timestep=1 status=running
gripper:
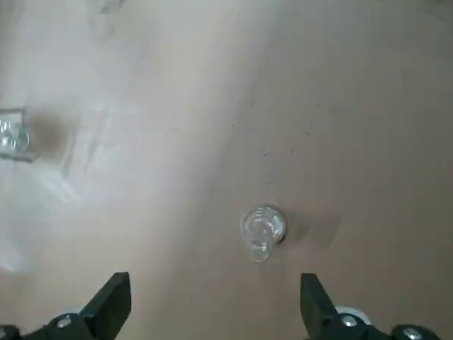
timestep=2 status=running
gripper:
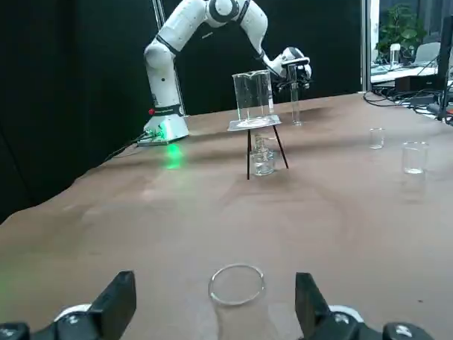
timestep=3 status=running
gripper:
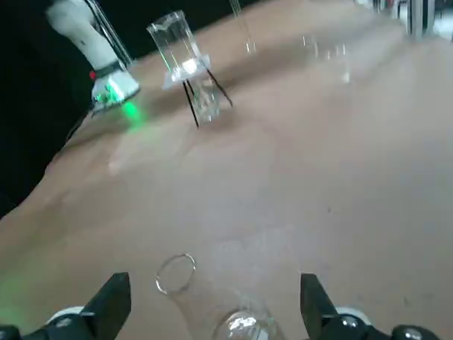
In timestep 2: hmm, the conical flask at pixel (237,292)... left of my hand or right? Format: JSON {"result": "right"}
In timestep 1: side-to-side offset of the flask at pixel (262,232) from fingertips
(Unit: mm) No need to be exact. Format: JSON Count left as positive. {"left_mm": -65}
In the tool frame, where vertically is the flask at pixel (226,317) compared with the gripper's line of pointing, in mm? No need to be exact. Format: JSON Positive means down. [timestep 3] {"down_mm": 137}
